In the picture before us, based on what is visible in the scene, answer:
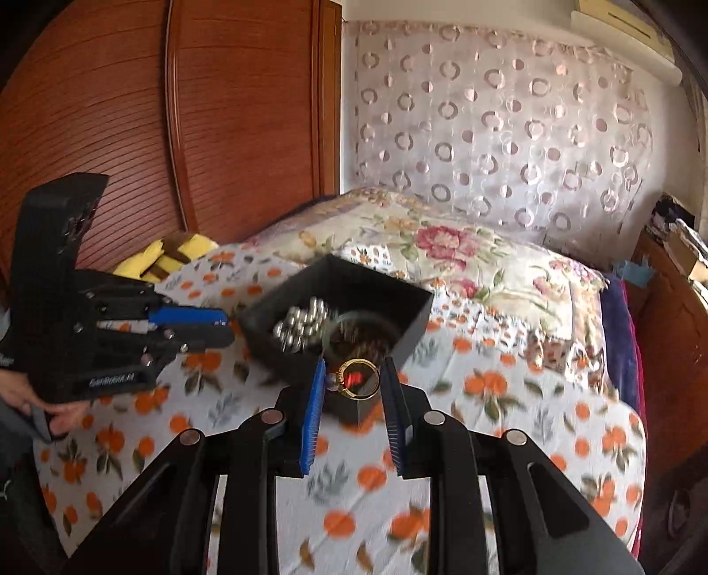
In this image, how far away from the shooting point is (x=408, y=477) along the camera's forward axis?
66mm

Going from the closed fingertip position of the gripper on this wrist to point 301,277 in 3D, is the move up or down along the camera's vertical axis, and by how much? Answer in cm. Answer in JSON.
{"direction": "up", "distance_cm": 5.7}

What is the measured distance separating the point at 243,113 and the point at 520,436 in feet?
3.71

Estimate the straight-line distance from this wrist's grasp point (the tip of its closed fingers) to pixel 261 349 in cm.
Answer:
11.8

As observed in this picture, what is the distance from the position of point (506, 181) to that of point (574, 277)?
3.351ft

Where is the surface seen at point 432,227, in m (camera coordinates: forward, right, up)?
(1.145, 0.351, 0.314)

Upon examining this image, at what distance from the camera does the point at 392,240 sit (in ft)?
3.40

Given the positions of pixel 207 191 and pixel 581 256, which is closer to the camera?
pixel 207 191

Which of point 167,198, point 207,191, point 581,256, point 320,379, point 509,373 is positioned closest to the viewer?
point 320,379

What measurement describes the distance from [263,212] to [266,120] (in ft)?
1.32

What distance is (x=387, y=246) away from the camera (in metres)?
1.00

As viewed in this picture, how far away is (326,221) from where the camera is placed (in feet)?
3.45

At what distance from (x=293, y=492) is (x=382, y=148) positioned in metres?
2.24

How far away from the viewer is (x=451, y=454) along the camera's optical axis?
0.200 feet

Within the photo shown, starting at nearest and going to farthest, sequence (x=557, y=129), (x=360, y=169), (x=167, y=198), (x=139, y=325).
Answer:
(x=139, y=325) < (x=167, y=198) < (x=557, y=129) < (x=360, y=169)

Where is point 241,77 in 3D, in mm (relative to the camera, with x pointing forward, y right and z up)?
(691, -409, 813)

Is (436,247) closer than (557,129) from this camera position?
Yes

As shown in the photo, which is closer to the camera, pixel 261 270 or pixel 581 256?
pixel 261 270

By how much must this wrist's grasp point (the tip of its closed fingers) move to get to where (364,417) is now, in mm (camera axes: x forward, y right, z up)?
(65, 8, -54)

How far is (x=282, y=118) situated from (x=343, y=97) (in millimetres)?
1278

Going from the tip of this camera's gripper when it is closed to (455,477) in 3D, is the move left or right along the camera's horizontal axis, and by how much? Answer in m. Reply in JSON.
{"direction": "right", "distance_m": 0.024}

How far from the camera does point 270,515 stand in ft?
0.14

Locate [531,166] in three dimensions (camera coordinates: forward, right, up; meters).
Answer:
(1.392, 1.205, 0.889)

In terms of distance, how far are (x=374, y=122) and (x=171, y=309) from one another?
221.1 cm

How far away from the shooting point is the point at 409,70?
1443mm

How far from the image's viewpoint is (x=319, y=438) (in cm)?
19.1

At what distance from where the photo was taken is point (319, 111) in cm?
108.6
